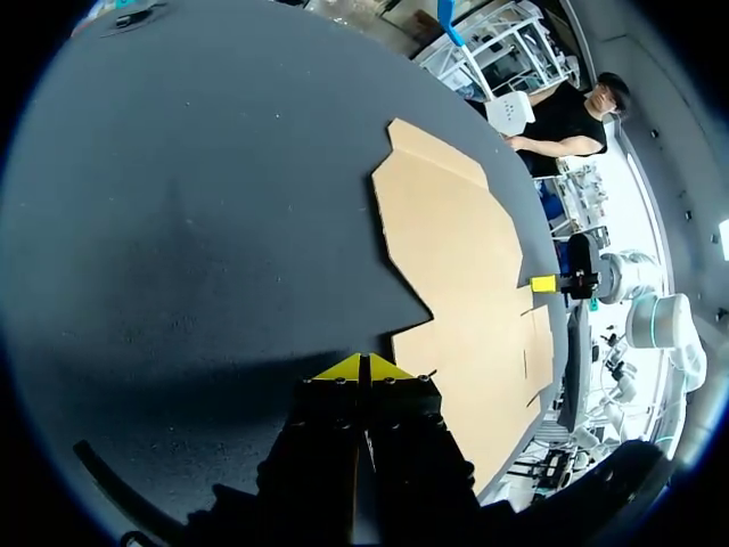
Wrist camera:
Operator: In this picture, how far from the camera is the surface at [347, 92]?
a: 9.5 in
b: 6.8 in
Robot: b
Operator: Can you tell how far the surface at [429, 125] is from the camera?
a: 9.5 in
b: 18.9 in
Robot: a
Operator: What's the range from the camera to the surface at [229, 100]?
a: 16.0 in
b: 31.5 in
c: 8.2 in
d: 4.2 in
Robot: d
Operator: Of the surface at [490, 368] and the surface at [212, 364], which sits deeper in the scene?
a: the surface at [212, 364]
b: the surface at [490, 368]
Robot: b
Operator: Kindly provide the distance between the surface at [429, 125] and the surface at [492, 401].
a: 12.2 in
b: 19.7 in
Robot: a
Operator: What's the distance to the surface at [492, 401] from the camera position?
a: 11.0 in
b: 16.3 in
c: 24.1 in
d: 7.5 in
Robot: d
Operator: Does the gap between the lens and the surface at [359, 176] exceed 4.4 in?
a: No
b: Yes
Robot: b
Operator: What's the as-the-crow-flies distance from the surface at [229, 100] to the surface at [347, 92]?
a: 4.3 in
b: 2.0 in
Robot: a
